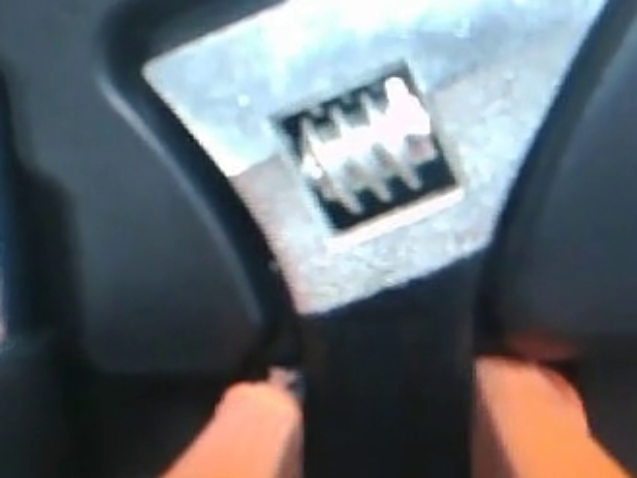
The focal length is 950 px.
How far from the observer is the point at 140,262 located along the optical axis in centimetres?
10.8

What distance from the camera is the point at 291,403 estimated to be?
10.3 centimetres

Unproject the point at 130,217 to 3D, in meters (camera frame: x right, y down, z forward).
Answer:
(-0.021, -0.002, 0.107)

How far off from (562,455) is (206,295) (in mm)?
42

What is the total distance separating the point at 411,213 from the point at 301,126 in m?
0.016

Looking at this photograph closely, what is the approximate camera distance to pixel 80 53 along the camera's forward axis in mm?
103

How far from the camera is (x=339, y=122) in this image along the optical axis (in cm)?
10.4

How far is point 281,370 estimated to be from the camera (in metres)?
0.109

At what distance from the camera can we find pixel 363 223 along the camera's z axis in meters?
0.107

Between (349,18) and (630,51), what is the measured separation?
1.17 inches

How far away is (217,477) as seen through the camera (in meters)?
0.088

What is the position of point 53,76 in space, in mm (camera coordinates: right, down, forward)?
(-28, -17, 104)

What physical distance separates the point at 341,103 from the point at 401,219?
1.5cm

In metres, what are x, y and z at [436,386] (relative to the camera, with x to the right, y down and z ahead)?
(0.014, 0.017, 0.112)

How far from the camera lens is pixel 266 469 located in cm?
9.0

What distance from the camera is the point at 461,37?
0.100 meters

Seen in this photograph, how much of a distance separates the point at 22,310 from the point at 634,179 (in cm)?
7.2

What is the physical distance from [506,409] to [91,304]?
0.047 m
